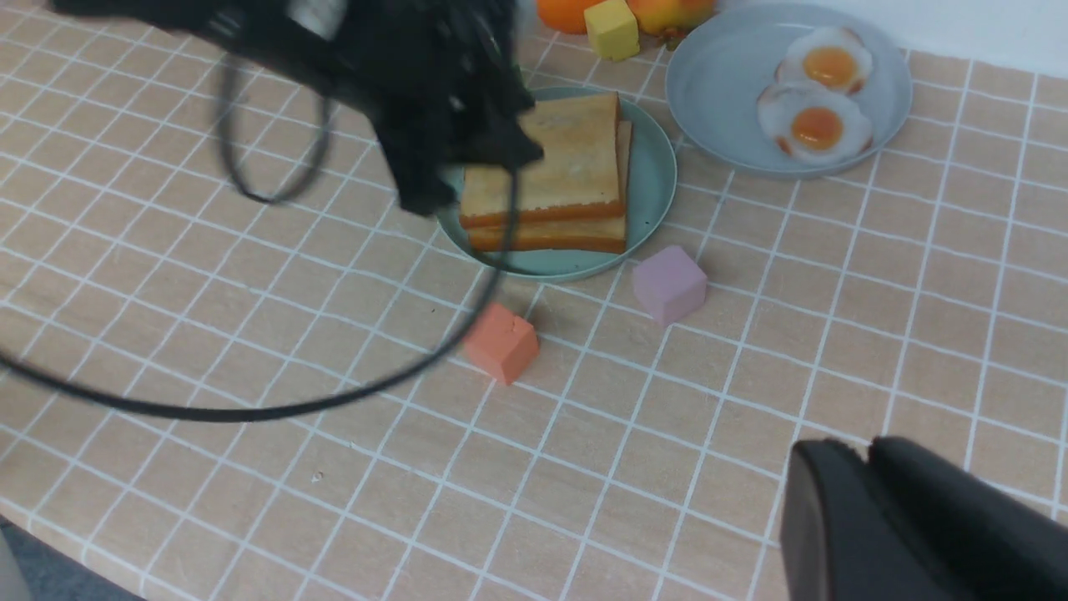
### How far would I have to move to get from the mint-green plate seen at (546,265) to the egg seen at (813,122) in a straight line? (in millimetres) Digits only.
233

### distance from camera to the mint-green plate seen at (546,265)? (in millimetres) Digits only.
553

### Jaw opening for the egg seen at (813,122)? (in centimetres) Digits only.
9.1

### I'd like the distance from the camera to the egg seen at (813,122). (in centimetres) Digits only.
58.0

